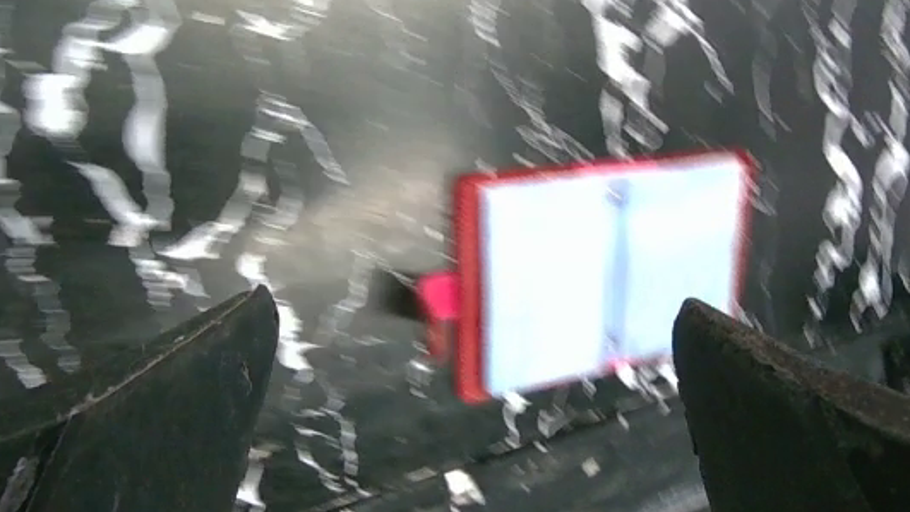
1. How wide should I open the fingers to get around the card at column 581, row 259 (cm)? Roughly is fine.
10 cm
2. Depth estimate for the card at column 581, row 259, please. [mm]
309 mm
